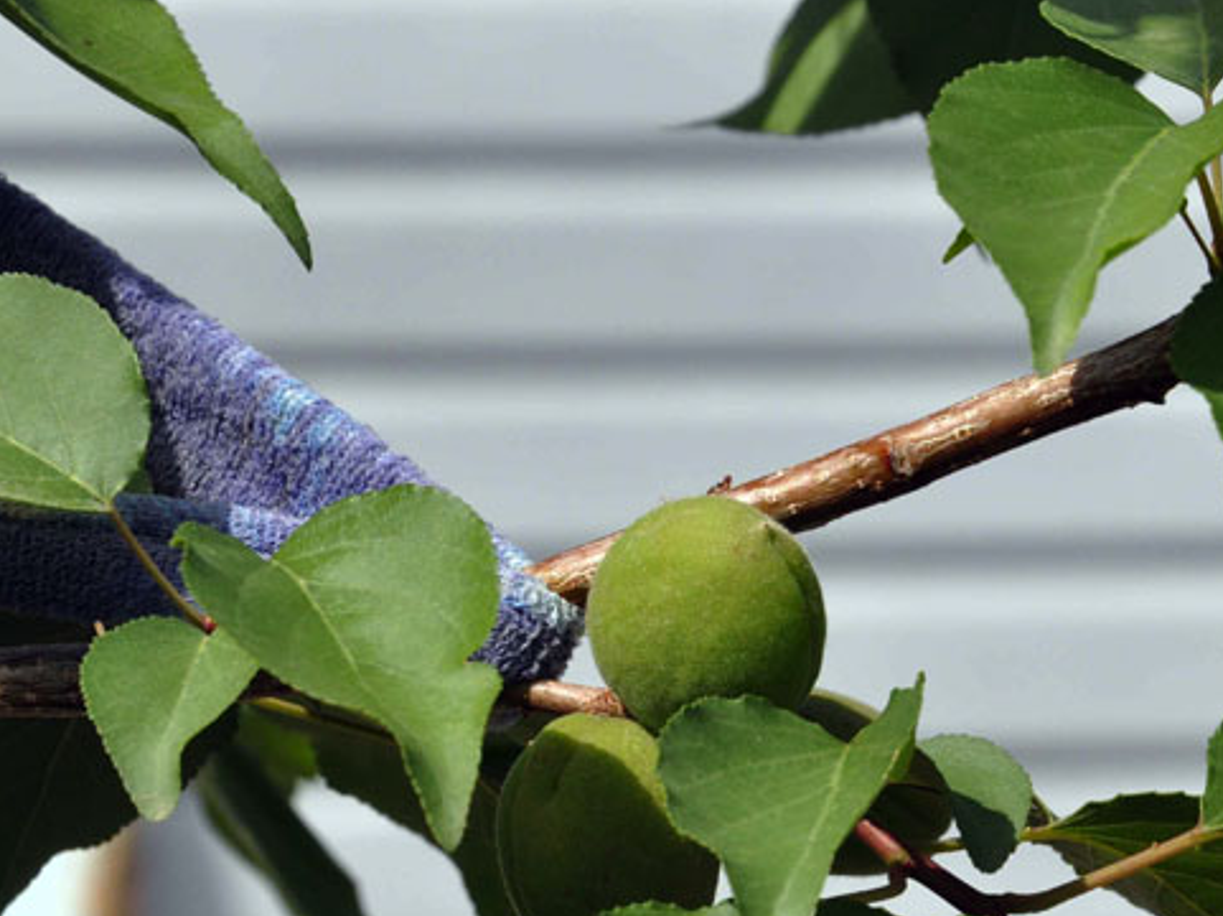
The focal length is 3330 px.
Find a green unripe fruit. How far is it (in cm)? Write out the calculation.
Position in the image: (593, 828)
Edges: (547, 723), (626, 904)
Size in pixels = √((626 - 547)² + (904 - 723)²) = 197 px
Actual size ≈ 3.1 cm
Distance from the camera = focal length × actual size / size in pixels = 3330 × 3.1 / 197 = 52.4 cm
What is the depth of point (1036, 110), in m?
0.495
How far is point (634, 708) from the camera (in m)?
0.522
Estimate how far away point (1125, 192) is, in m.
0.476
